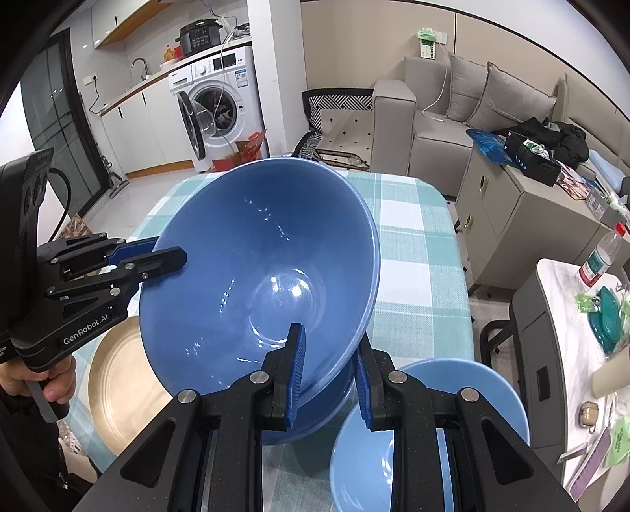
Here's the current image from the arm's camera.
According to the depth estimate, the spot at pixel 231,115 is 115cm from the camera.
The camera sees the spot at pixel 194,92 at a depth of 100cm.
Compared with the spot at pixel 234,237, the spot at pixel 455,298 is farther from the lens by 11cm.
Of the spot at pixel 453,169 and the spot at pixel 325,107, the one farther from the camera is the spot at pixel 325,107.
